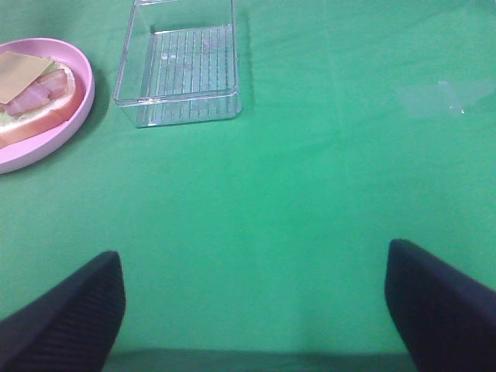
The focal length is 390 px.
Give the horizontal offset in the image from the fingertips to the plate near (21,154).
Left by 8.9 inches

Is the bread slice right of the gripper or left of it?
Left

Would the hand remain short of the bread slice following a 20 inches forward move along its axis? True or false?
False

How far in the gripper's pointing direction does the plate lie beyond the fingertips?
11.1 inches

